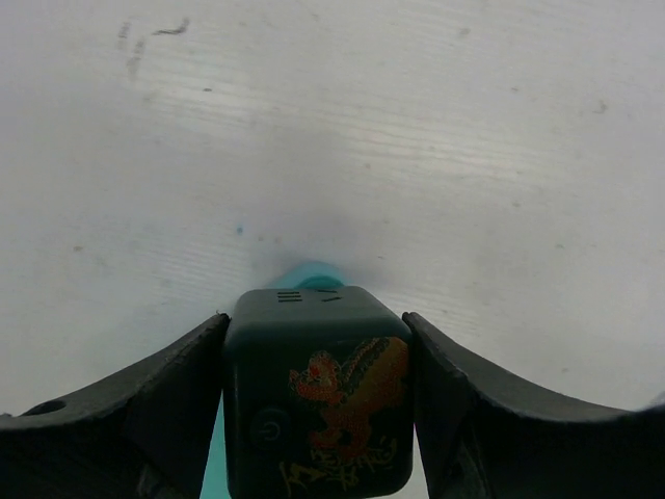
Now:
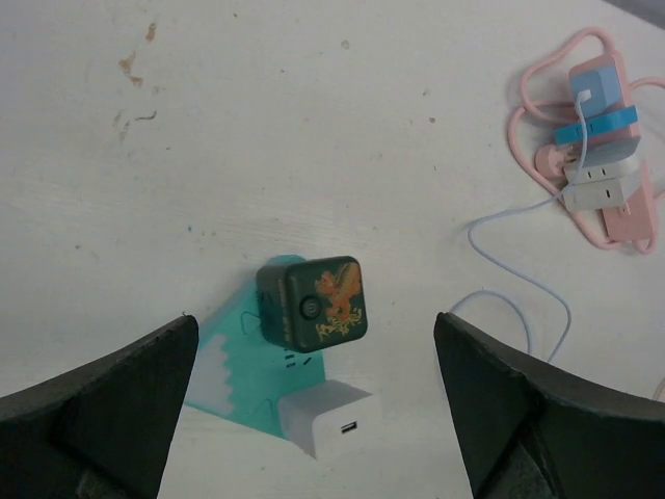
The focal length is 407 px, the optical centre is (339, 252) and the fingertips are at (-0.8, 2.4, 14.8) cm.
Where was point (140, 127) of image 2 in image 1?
[162, 48]
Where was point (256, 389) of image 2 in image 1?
out of view
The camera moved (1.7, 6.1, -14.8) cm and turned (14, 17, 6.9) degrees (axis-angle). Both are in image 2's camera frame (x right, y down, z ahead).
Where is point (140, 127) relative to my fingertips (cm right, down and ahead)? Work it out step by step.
Same point in image 1: (162, 48)
Lens distortion: small
With the camera's turn undone = (162, 48) rotated by (-14, -17, -6.9) degrees = (-4, 166)
Parallax in x = -4 - 140 = -144 px
Pixels from centre = -4 - 339 = -343 px
Depth = (focal length * move right - pixels from centre * move ahead) / parallax = (407 * 1.7 - (-343) * (-14.8)) / (-144) = (691.9 - 5076.4) / (-144) = -4384.5 / (-144) = 30.4 cm
Right of the camera ≈ -15.1 cm
Down from the camera ≈ -9.5 cm
Offset = (right, down, depth) - fingertips = (-15.1, -9.5, 30.4) - (-0.8, 2.4, 14.8) = (-14.3, -11.9, 15.6) cm
Would the fingertips close on that exact spot? no
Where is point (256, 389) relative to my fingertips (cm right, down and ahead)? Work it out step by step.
Same point in image 1: out of view, so can't triangulate
Estimated depth ≈ 28.8 cm
Right of the camera = (x - centre x) * depth / focal length = (256 - 339) * 28.8 / 407 = -5.9 cm
Down from the camera = (y - centre y) * depth / focal length = (389 - 252) * 28.8 / 407 = 9.7 cm
Offset = (right, down, depth) - fingertips = (-5.9, 9.7, 28.8) - (-0.8, 2.4, 14.8) = (-5.1, 7.3, 14.0) cm
Would the fingertips close on that exact spot? no
